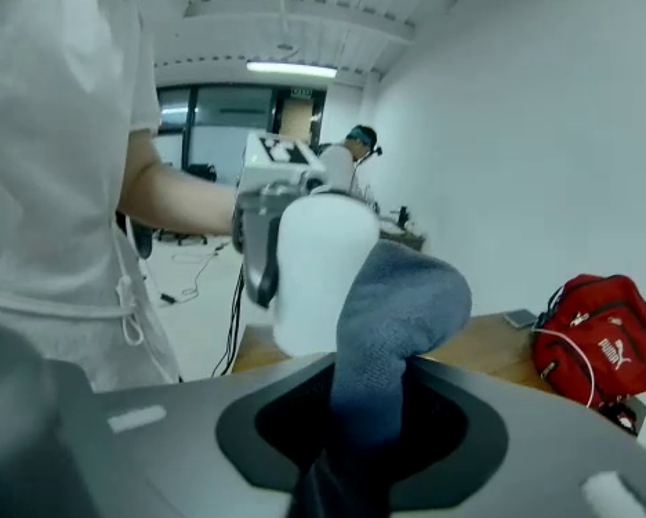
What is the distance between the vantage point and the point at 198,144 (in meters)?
3.358

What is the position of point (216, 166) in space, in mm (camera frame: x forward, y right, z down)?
(3535, -1986, -1635)

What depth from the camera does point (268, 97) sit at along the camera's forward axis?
10.309ft

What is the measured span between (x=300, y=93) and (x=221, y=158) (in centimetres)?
179.3

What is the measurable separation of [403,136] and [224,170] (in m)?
3.171

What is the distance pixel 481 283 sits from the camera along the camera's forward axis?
857 millimetres

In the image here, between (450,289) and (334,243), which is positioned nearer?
(450,289)

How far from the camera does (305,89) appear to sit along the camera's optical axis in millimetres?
3120

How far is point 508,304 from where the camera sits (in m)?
0.677

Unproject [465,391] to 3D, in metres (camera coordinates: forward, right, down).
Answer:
(0.054, 0.047, 0.047)

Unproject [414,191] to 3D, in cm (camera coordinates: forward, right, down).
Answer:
(156.9, 74.9, -57.1)

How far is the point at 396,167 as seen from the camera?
191.6 centimetres

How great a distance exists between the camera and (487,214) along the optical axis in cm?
82.0

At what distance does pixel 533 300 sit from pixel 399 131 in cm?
202.5

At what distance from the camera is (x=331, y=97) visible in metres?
3.081

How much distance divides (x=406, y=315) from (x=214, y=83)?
15.471 ft

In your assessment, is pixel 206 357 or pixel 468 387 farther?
pixel 206 357

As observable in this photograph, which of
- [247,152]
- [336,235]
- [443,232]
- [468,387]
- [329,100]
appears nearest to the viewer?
[468,387]

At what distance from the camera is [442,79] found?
112.8 centimetres

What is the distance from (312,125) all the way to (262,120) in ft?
2.911

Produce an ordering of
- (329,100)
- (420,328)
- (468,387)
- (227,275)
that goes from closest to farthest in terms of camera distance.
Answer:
(468,387), (420,328), (227,275), (329,100)

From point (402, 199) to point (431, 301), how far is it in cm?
191.5

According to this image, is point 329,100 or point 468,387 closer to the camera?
point 468,387
